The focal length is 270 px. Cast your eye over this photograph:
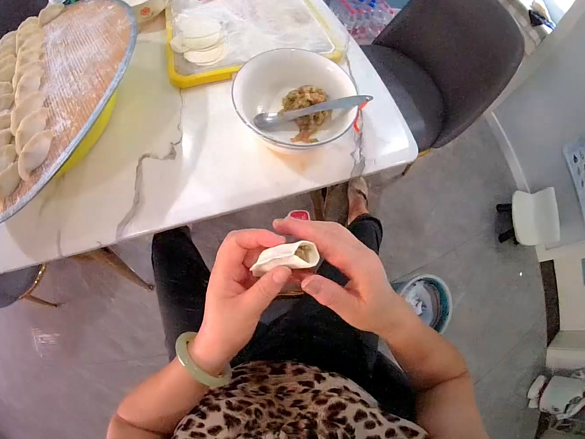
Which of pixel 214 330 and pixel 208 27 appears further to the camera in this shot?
pixel 208 27

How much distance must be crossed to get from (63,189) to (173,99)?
22.6 cm

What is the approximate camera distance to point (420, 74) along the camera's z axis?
0.734 meters

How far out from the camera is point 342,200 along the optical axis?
116.8 centimetres

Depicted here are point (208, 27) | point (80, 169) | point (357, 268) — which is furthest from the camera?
point (208, 27)

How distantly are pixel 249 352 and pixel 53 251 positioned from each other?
1.383 ft

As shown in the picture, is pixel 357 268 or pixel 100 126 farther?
pixel 100 126

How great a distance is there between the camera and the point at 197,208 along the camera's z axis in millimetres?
334

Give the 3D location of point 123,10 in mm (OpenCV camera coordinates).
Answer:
(-225, -292, 240)

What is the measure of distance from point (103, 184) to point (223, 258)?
242mm

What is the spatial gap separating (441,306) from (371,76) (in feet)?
2.735

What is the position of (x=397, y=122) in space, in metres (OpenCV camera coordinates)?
(0.177, -0.155, 0.406)

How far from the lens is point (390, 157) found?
1.280 ft

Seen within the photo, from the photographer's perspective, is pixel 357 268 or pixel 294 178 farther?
pixel 294 178

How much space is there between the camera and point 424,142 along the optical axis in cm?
79.2

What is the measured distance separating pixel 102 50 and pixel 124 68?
0.061 metres

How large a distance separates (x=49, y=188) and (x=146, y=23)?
1.237 feet

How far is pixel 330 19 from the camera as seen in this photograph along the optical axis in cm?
44.0

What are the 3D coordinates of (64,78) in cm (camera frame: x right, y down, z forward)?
(-26.6, -16.6, 20.6)

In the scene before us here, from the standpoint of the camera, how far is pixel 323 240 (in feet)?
0.771

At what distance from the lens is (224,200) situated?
340mm

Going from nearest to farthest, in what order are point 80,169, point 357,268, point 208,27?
point 357,268 → point 80,169 → point 208,27

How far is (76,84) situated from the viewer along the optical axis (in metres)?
0.207
